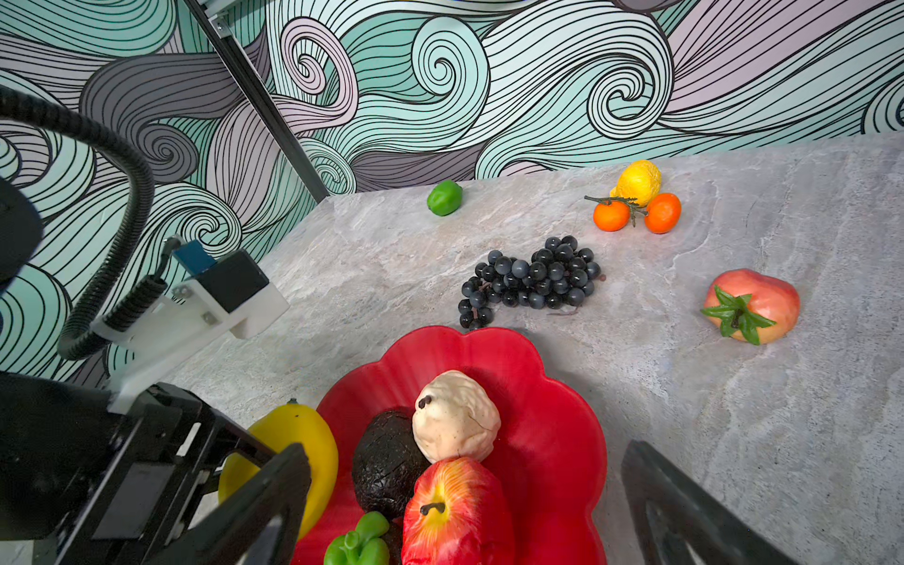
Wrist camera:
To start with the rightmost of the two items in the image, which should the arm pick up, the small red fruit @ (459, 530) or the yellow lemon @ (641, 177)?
The yellow lemon
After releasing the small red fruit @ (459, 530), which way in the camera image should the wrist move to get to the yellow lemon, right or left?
Right
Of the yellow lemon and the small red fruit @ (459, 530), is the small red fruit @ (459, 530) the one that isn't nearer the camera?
No
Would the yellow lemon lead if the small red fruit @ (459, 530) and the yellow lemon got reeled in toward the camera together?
No
